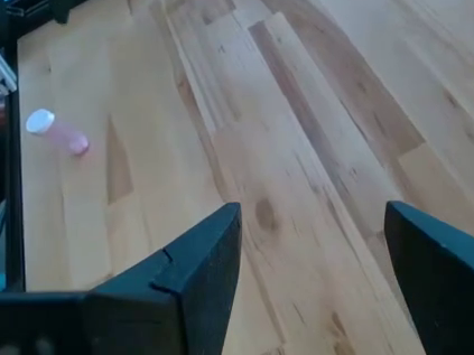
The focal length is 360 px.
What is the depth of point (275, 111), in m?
0.368
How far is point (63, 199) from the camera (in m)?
0.390
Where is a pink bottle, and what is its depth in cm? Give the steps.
Pixel: (45, 125)
Opposite edges: (29, 117), (88, 146)
Span in the image = √((88 - 29)² + (146 - 117)²) = 66 px
Actual span ≈ 6.6 cm
Distance from the camera = focal length × actual span / span in the image = 360 × 6.6 / 66 = 36.0 cm
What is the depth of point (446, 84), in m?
0.332
